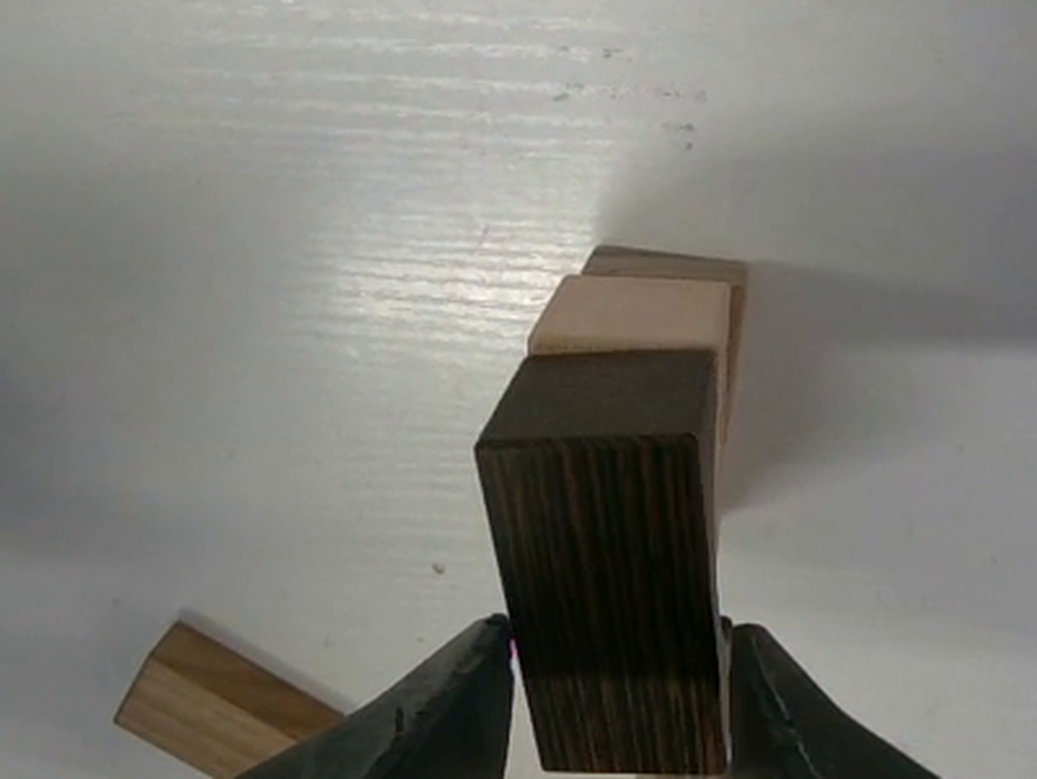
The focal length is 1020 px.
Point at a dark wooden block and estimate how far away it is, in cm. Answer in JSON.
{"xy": [596, 446], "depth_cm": 13.0}
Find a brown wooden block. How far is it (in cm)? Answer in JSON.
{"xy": [205, 705], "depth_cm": 25.0}
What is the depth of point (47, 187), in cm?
19.9
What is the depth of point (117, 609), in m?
0.256
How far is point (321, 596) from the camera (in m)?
0.246
